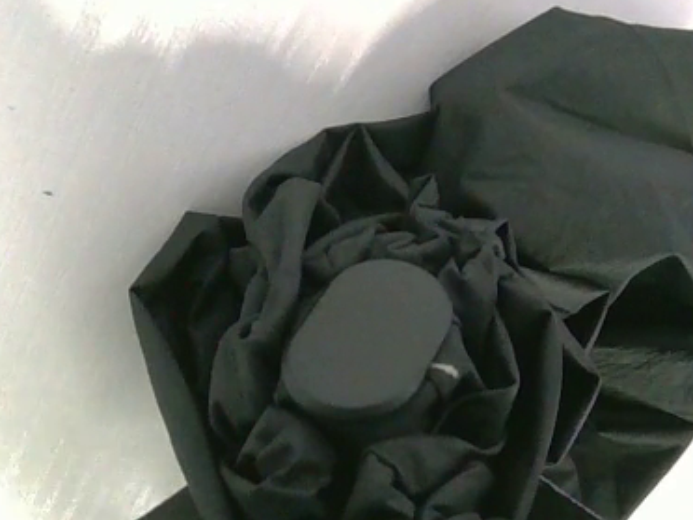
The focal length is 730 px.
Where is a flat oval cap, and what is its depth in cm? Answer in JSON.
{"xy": [369, 336], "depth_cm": 9.0}
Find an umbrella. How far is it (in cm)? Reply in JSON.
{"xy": [584, 196], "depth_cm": 13.1}
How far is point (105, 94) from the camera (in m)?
0.09
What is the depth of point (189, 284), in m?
0.11
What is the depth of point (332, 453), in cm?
8.9
